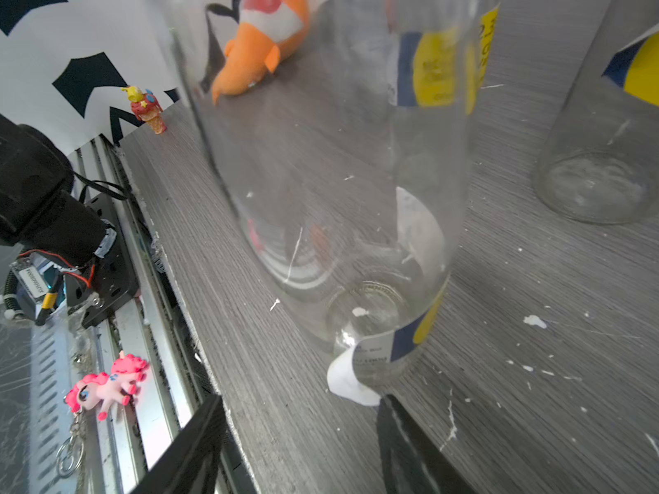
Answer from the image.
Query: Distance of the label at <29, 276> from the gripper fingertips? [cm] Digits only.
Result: 35.2
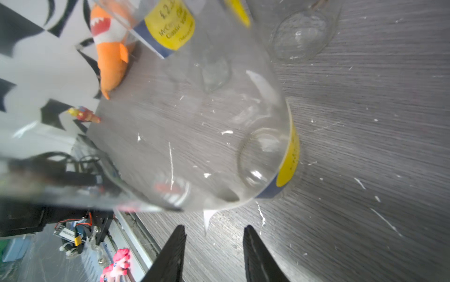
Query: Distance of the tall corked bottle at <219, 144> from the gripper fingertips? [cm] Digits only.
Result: 11.4
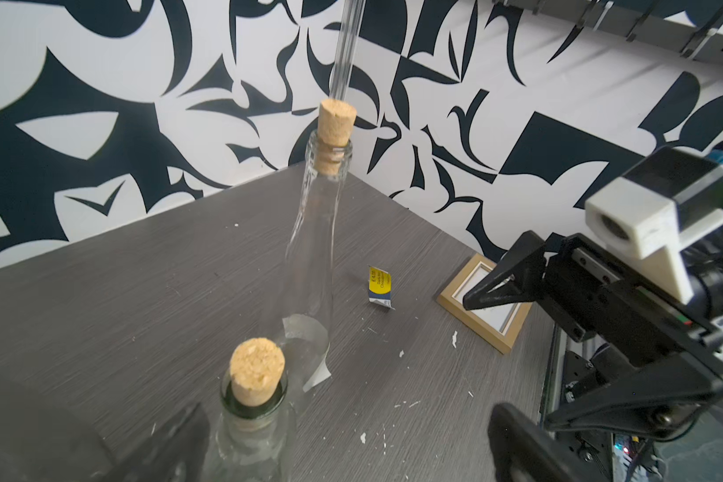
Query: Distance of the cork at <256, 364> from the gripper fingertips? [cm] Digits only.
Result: 4.5
